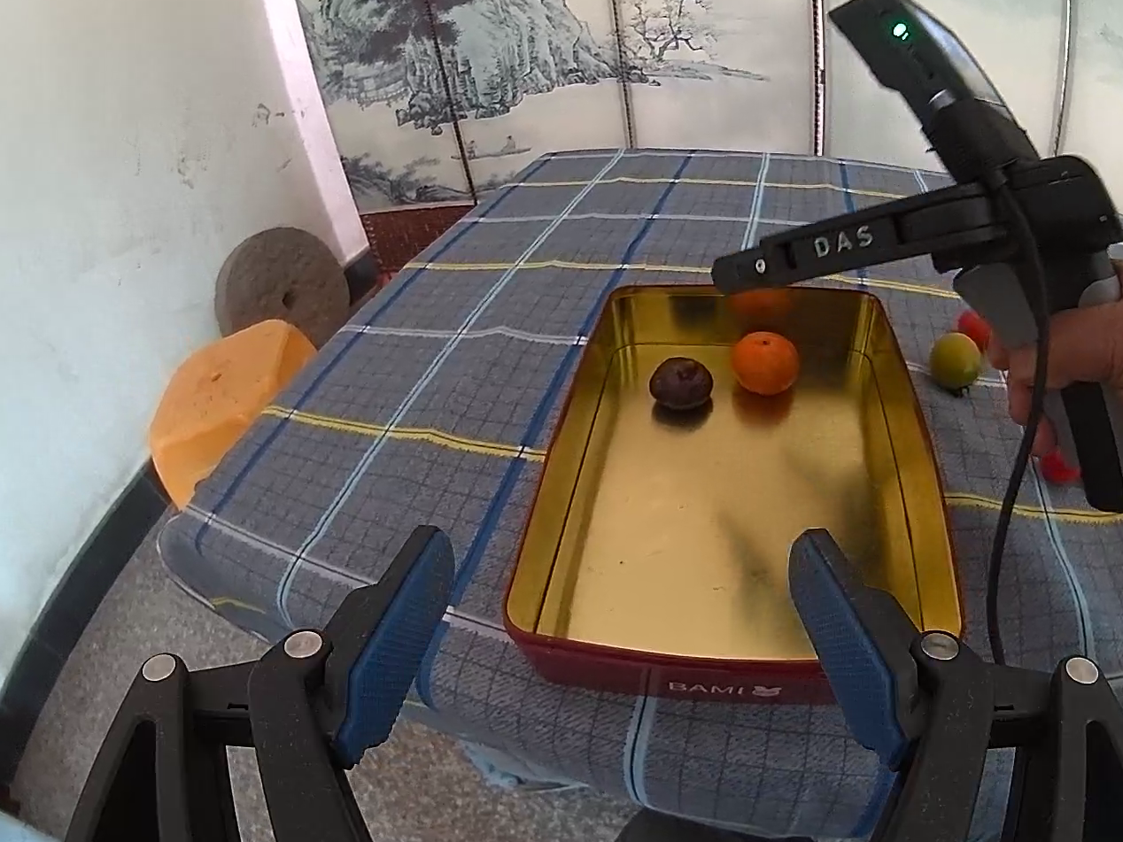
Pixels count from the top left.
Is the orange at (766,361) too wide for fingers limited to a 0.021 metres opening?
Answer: yes
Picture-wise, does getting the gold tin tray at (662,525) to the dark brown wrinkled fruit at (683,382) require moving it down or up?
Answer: up
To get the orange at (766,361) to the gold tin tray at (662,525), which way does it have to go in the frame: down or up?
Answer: down
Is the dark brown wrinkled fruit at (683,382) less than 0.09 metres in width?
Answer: yes
